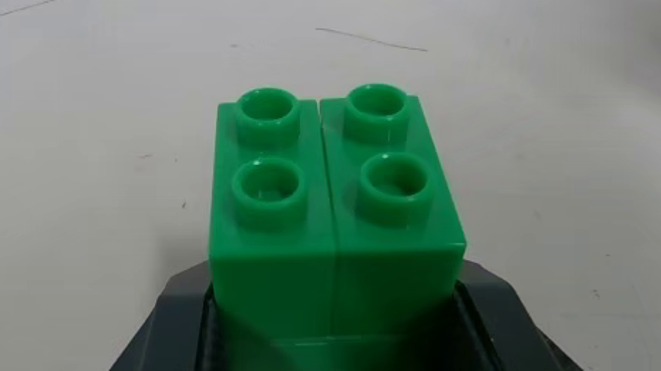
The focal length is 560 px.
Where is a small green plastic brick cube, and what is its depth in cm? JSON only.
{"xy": [401, 242], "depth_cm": 7.1}
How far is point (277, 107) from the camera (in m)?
0.091
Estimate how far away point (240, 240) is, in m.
0.073
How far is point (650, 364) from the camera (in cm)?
10.0
